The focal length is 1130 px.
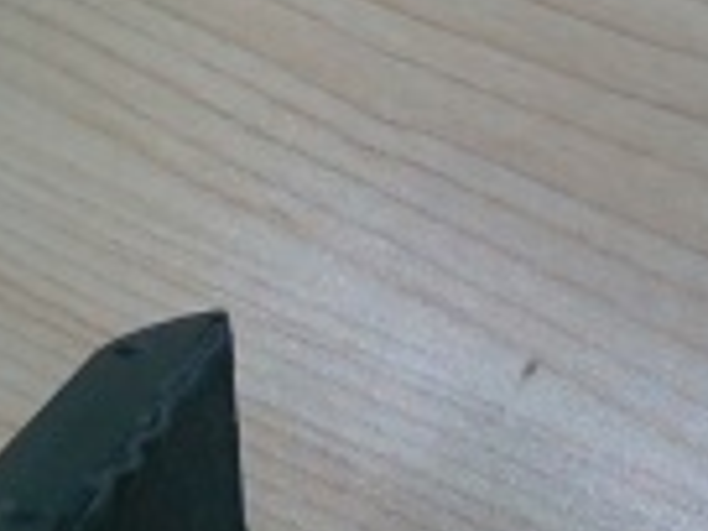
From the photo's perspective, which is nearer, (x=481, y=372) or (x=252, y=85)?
(x=481, y=372)

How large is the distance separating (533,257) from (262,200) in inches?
1.44

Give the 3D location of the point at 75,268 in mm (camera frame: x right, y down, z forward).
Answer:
(-34, 1, 148)

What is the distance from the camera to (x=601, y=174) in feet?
0.44

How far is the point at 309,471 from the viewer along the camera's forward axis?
0.12 m

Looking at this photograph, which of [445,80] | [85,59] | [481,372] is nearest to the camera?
[481,372]

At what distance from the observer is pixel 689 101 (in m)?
0.14

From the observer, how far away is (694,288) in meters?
0.12

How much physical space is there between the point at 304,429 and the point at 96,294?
0.04 m

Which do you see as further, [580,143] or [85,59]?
[85,59]

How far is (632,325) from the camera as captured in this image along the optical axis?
0.12 meters

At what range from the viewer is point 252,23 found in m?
0.17

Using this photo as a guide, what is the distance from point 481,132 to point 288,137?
2.6cm

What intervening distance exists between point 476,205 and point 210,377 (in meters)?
0.05

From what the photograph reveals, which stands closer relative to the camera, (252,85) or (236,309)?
(236,309)

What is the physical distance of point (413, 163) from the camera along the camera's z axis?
0.14m

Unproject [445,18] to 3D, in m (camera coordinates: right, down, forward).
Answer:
(0.013, -0.034, 0.156)

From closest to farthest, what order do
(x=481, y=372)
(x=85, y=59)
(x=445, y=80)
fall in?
1. (x=481, y=372)
2. (x=445, y=80)
3. (x=85, y=59)

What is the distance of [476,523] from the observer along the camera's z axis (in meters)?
0.11

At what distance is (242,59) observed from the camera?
16.2cm

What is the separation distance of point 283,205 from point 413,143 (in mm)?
18

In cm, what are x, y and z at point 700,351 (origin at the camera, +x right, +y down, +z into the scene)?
(3.7, 0.9, 11.7)

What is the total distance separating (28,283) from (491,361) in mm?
62
